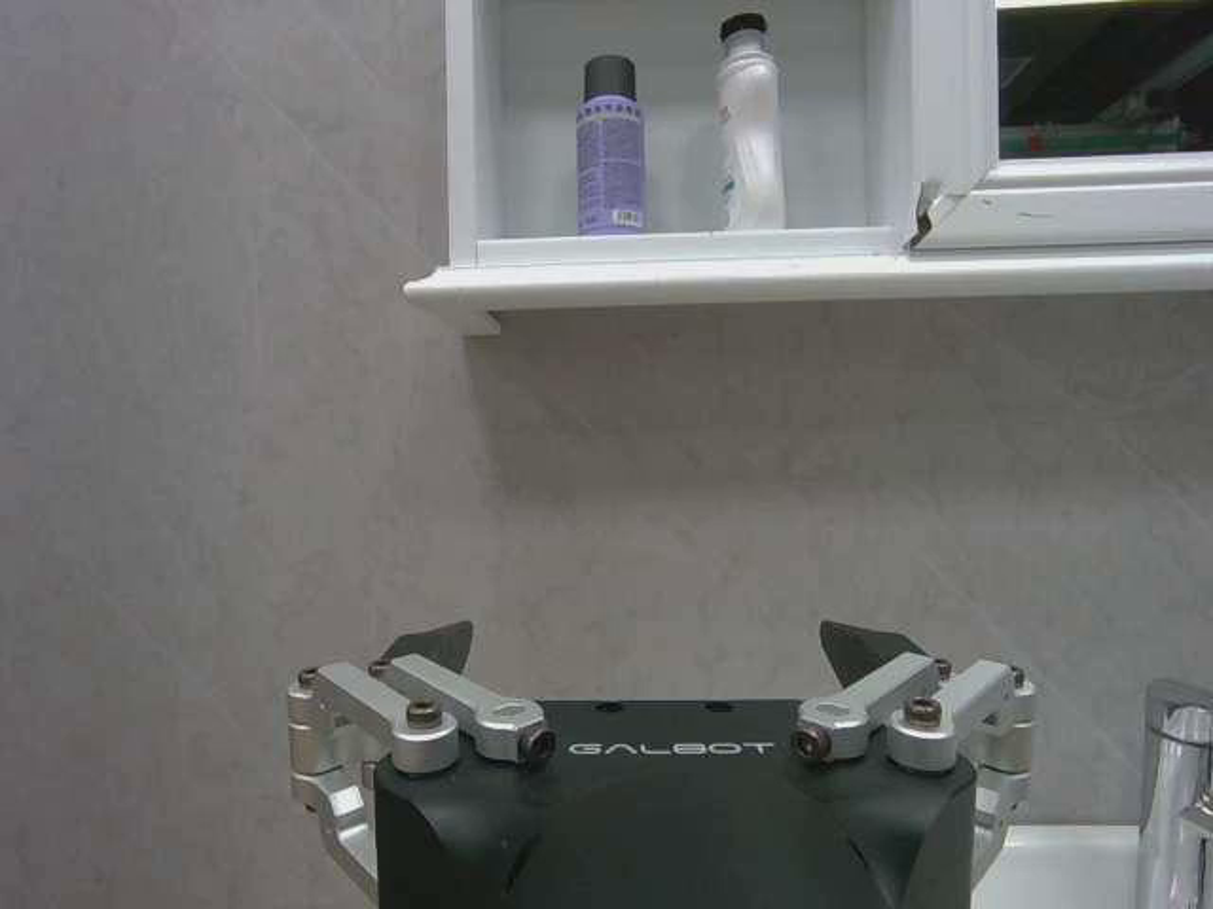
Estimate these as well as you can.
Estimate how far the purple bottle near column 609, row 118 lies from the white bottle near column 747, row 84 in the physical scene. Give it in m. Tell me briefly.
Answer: They're about 0.091 m apart.
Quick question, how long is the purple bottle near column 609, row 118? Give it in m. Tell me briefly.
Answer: Around 0.117 m, longest side.
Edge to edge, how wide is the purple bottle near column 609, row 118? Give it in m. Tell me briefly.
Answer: Probably around 0.041 m.
